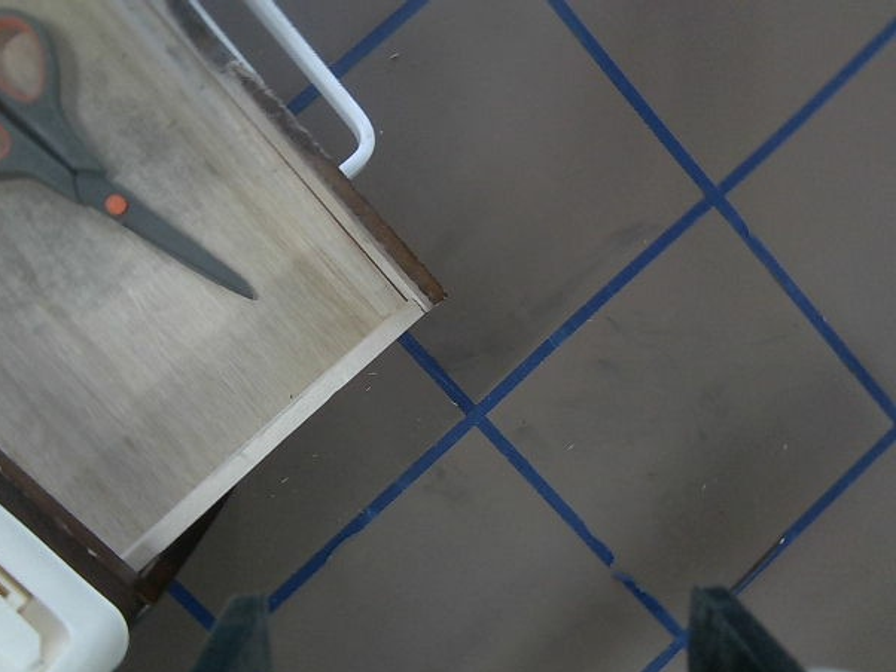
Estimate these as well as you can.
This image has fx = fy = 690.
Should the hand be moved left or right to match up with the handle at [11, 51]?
Left
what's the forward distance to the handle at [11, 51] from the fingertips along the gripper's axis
Roughly 203 millimeters
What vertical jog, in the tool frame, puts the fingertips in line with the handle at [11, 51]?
Up: 192 millimeters
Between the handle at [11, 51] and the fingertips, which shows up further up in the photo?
The handle at [11, 51]
